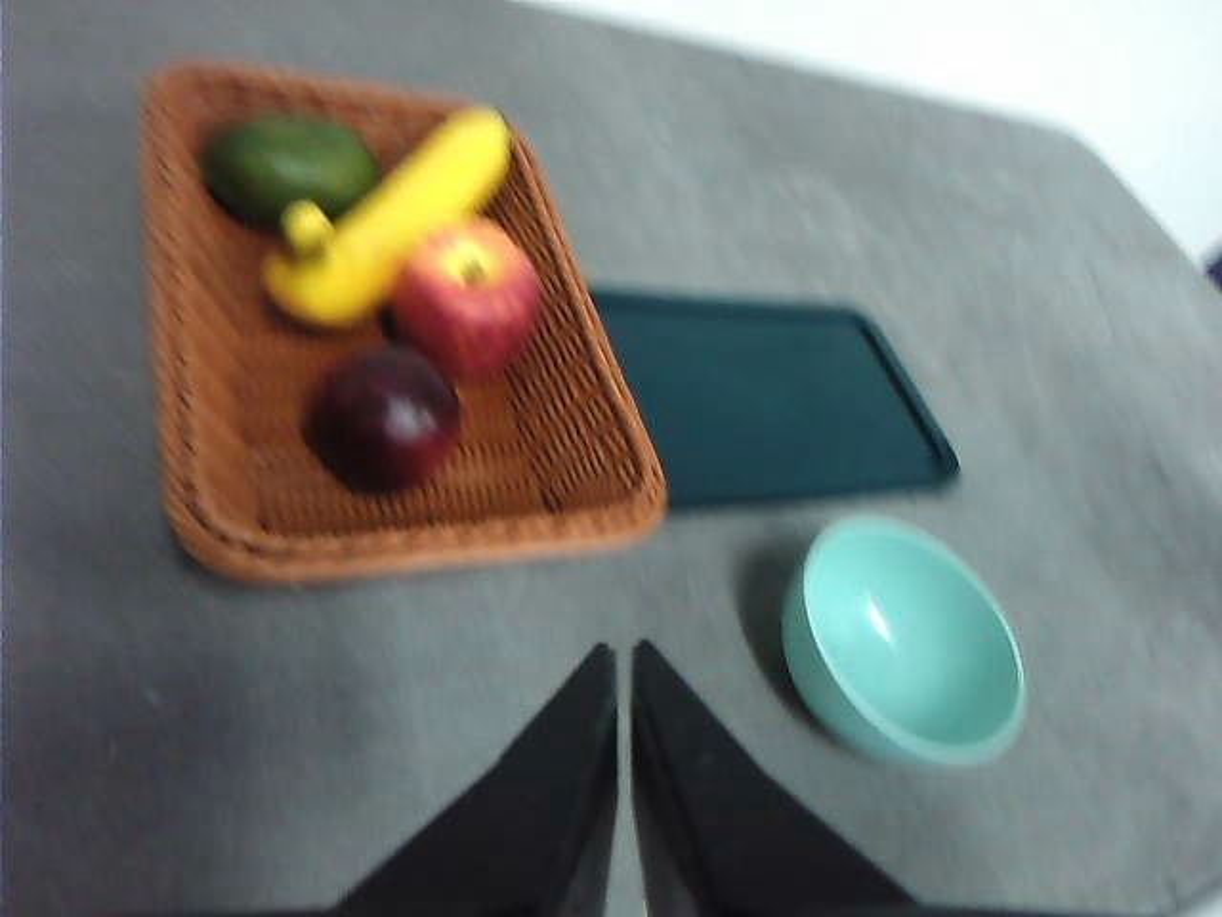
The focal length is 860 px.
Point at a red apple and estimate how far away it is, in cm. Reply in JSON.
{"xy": [464, 295], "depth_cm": 39.0}
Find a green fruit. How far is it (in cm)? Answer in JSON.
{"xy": [287, 167], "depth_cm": 41.8}
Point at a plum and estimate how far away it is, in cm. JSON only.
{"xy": [388, 415], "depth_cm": 34.6}
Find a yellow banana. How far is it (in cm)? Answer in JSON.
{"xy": [392, 211], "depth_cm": 42.5}
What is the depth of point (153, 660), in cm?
32.0
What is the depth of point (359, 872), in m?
0.308
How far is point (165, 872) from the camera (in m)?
0.285
